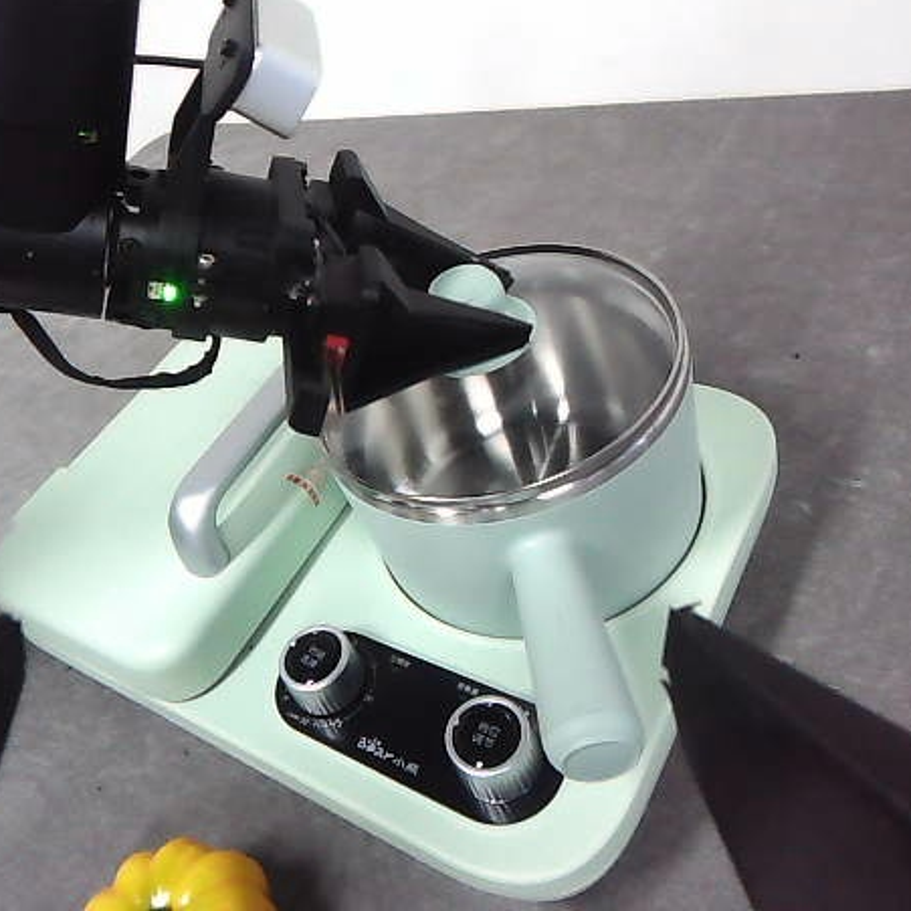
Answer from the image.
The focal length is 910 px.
**Lateral shift needed to align the end effector with the glossy yellow pumpkin? I need it in inches. Tell me briefly.**
2.4 in to the left, more or less.

**Would the glossy yellow pumpkin remain out ahead of the end effector after it moves 3.5 in forward?**
yes

**In the image seen by the wrist camera, must the arm shift upward or downward to aim at the glossy yellow pumpkin? Tell me briefly.**
Down, in its own frame.

